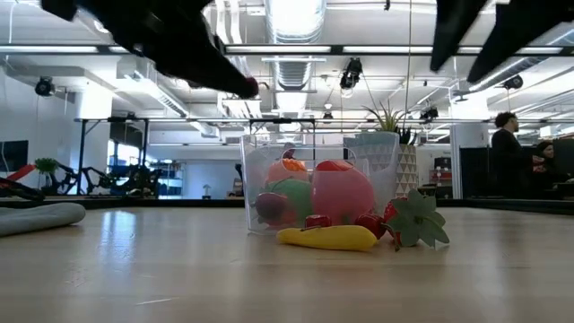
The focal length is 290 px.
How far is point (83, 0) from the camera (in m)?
0.270
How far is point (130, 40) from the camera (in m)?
0.204
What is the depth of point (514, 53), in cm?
25.4
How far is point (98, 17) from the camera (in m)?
0.280
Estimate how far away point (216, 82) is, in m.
0.278
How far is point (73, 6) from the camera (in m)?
0.300
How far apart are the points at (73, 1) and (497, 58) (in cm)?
39.4
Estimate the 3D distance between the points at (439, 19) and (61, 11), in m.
0.360
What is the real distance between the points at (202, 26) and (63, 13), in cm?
15.6
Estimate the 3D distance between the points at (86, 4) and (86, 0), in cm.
0.5
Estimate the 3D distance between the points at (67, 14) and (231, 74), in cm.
18.6
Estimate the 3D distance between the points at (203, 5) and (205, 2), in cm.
0.5
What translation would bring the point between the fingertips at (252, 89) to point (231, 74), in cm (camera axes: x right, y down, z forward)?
-1.8, -1.0, -1.6
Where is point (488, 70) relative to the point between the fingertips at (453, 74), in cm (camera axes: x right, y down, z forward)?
2.7, -0.2, -0.8
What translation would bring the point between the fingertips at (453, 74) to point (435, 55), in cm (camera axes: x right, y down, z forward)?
-2.3, -1.4, -1.1
